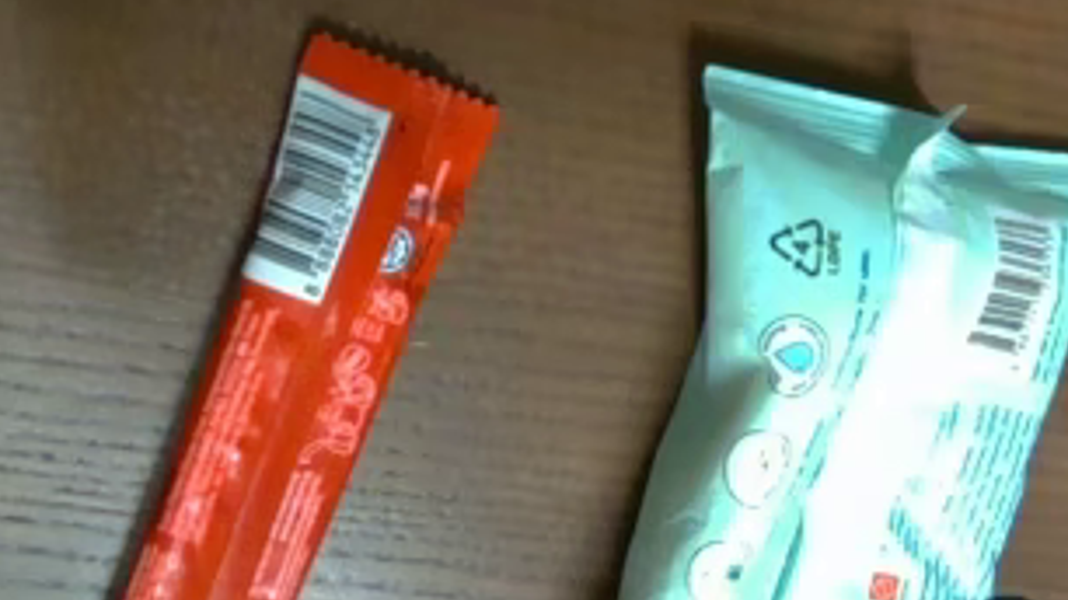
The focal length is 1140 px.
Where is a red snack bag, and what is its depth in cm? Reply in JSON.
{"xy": [382, 141], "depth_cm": 18.1}
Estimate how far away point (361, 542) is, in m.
0.199
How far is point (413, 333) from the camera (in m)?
0.195
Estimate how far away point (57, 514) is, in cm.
18.7
